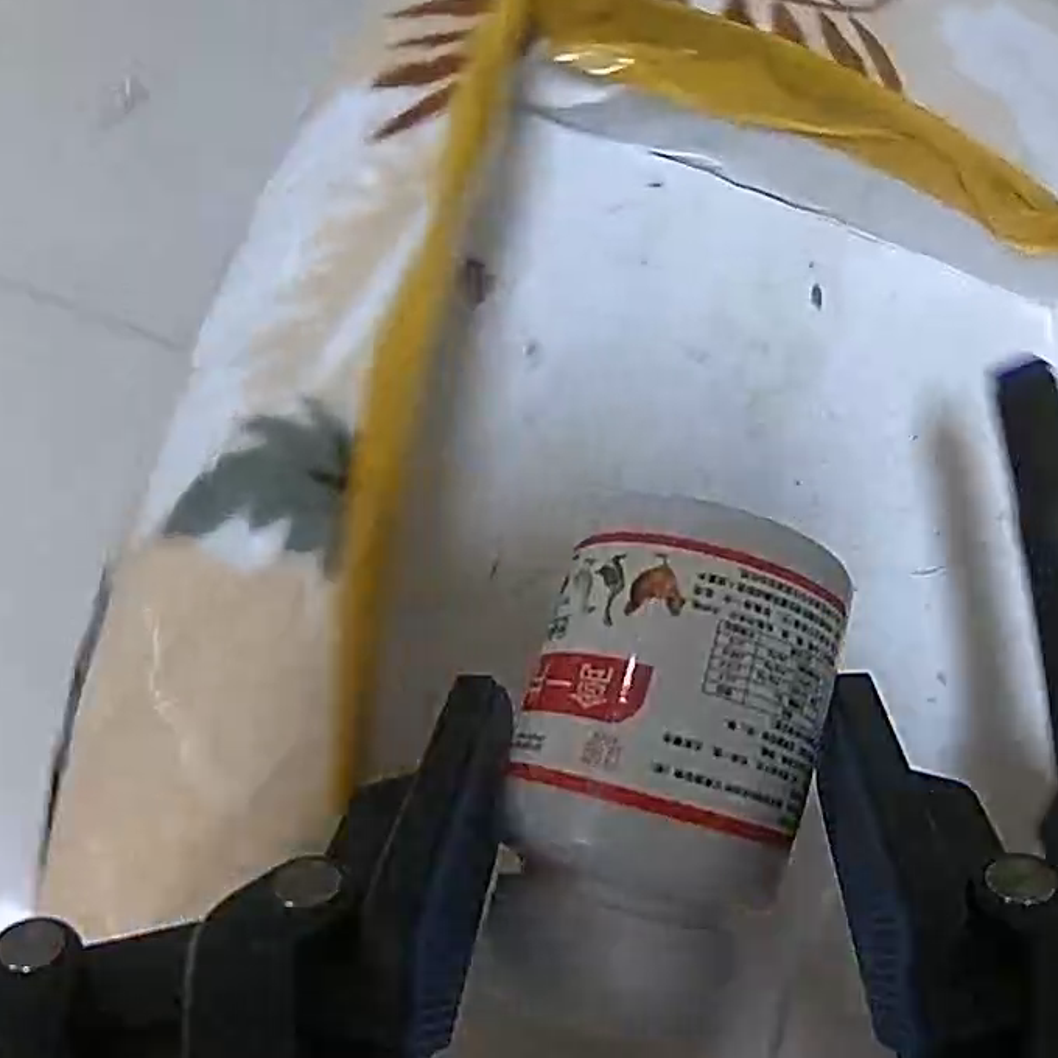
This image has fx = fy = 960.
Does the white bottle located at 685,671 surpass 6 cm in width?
Nope.
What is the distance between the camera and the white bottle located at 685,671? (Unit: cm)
10.1 cm.
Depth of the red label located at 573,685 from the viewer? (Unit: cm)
10.6 cm.
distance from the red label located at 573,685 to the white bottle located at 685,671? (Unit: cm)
1.4 cm.
